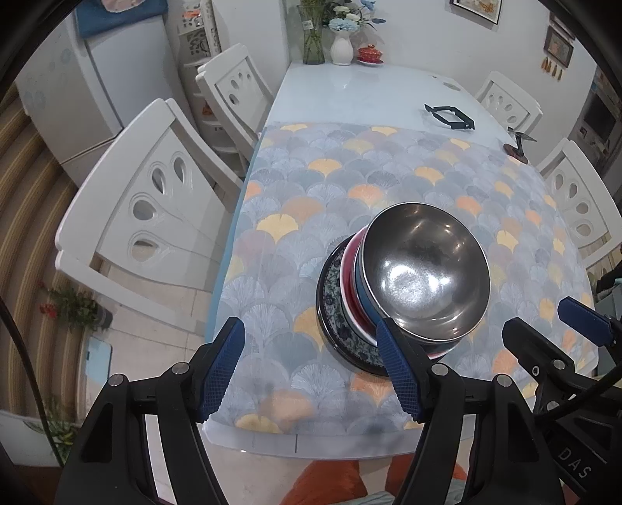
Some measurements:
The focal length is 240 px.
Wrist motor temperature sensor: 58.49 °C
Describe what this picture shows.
A gripper with blue pads is in front of a dining table with a scallop-patterned cover, where a metal bowl sits on a stack of dishes, with white chairs around the table and flowers at its far end.
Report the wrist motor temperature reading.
The wrist motor temperature is 58.49 °C.
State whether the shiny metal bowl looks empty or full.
The shiny metal bowl looks empty.
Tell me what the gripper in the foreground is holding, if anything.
The gripper does not appear to be holding anything.
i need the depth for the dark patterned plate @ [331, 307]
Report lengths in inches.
9.8 in
